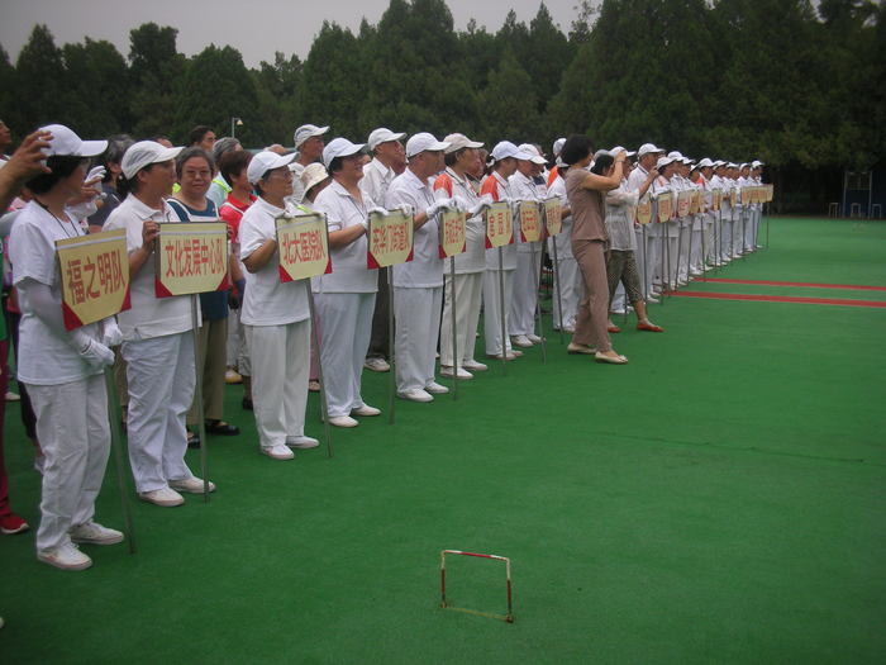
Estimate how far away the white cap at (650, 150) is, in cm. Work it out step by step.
Edges: (637, 153), (663, 149)
Physical size ≈ 29.1 cm
Apparent size = √((663 - 637)² + (153 - 149)²) = 26 px
Focal length ≈ 900 px
Depth = focal length · physical size / apparent size = 900 · 29.1 / 26 = 1007.3 cm
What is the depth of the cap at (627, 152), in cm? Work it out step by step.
Edges: (609, 151), (636, 152)
Physical size ≈ 27.1 cm
Apparent size = √((636 - 609)² + (152 - 151)²) = 27 px
Depth = focal length · physical size / apparent size = 900 · 27.1 / 27 = 903.3 cm
